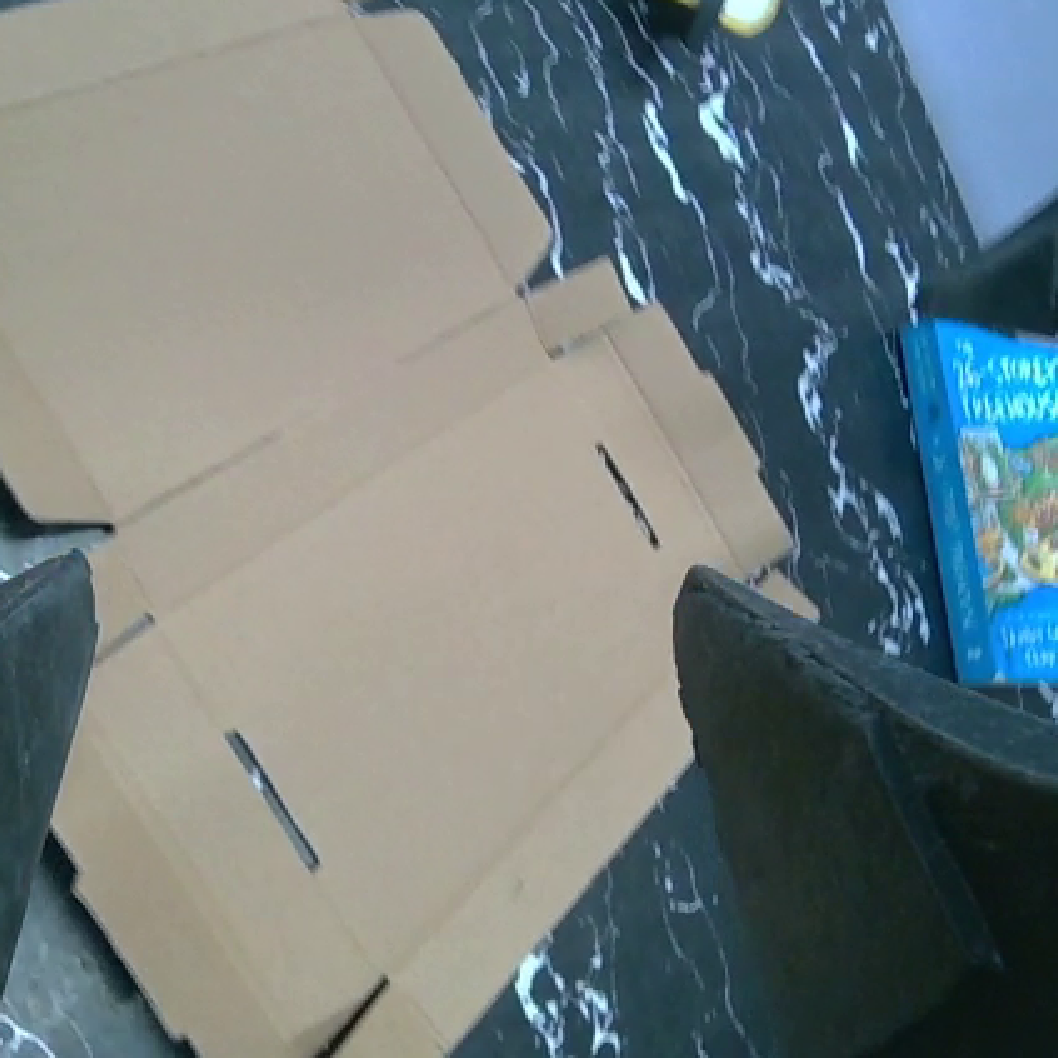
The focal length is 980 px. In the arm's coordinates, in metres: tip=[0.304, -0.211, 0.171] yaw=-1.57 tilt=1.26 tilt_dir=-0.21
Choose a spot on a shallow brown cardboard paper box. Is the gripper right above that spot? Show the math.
Shallow brown cardboard paper box: pixel (203, 231)
Going straight down, the gripper lands at: (78, 679)
Gap right in the picture ≈ 0.025 m
Gap up in the picture ≈ 0.151 m
Picture right, in the arm's axes = (cos(yaw), sin(yaw)) = (cos(-1.57), sin(-1.57)) = (0.001, -1.000)
Picture up, in the arm's axes = (-sin(yaw), cos(yaw)) = (1.000, 0.001)
Move = gap right · picture right + gap up · picture up = 0.025 · (0.001, -1.000) + 0.151 · (1.000, 0.001) = (0.151, -0.025) m
Goal = tip + move = (0.304, -0.211) + (0.151, -0.025) = (0.455, -0.236) m
Distance to move = √(0.151² + (-0.025)²) = 0.153 m
Lined up (within 0.02 m)? 0.153 ≥ 0.02, so no
